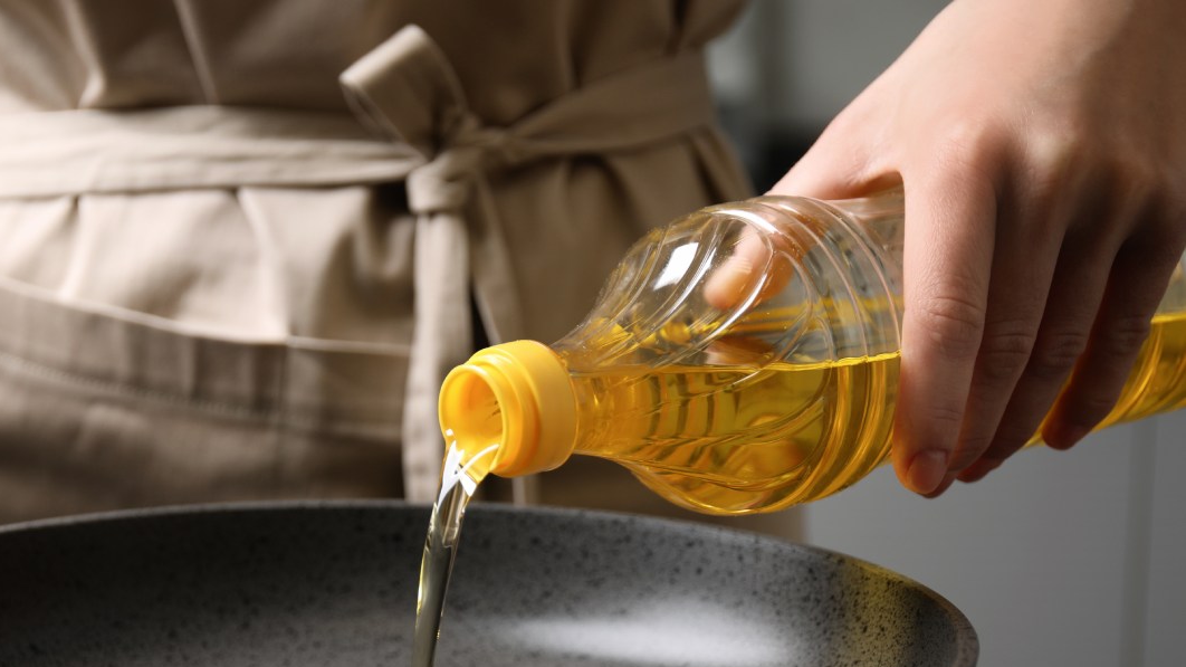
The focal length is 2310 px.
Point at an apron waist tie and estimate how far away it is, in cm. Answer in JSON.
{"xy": [352, 153], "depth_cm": 73.2}
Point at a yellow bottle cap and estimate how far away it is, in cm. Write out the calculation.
Location: (512, 406)
Edges: (448, 374), (575, 439)
Span in the image = sqrt((575 - 448)^2 + (439 - 374)^2) = 143 px
Real span: about 3.3 cm
Distance = focal length * real span / span in the image = 2310 * 3.3 / 143 = 53.3 cm
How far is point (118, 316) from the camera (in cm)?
72.3
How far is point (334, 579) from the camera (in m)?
0.682
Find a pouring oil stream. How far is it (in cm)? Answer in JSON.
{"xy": [431, 609], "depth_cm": 57.8}
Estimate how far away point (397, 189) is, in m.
0.744
